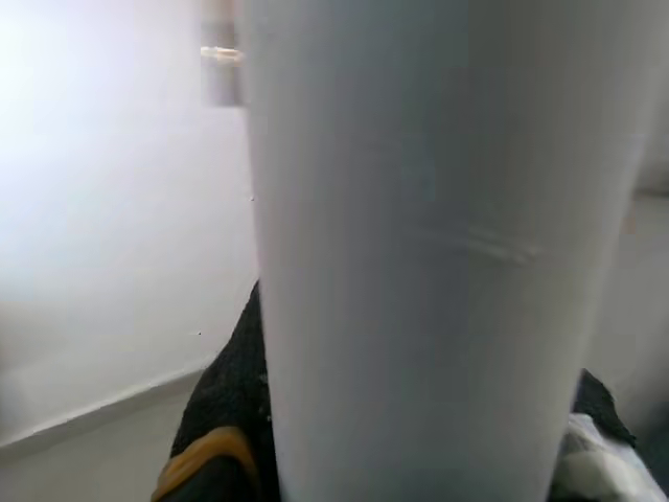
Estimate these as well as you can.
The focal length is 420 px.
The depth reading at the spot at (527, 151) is 4.4 centimeters.
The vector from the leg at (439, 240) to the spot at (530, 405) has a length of 2.6 centimeters.
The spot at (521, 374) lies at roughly 5.2 centimeters from the camera.
